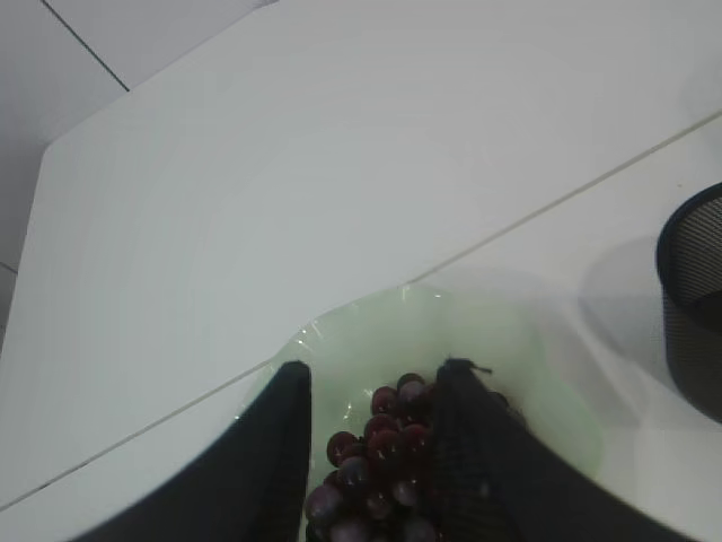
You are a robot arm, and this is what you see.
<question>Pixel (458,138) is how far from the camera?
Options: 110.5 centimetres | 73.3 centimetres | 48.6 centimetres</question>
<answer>48.6 centimetres</answer>
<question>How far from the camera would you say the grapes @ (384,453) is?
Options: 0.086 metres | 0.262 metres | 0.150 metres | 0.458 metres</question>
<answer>0.262 metres</answer>
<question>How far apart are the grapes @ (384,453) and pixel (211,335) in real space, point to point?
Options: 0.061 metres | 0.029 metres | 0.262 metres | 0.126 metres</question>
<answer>0.262 metres</answer>
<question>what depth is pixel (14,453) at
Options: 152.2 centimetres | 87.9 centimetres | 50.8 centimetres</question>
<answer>50.8 centimetres</answer>
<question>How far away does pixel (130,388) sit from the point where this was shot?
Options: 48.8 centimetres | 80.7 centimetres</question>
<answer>48.8 centimetres</answer>
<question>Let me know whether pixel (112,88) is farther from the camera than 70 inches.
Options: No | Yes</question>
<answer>No</answer>
